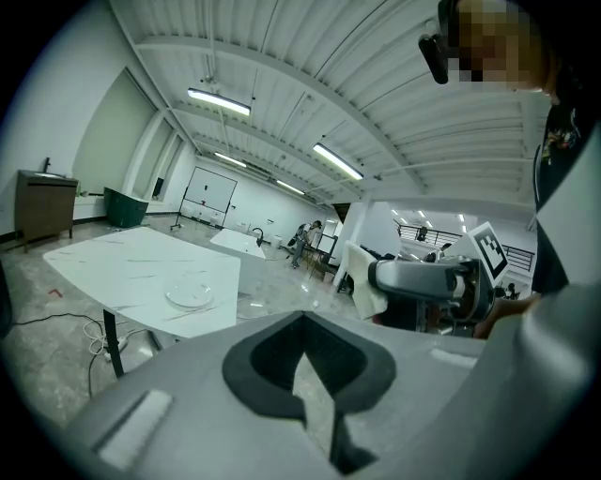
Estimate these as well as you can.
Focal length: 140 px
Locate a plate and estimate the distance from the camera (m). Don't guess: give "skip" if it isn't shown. (191, 296), 0.37 m
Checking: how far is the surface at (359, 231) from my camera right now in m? approximately 3.75 m
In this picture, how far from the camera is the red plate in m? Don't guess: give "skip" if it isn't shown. skip
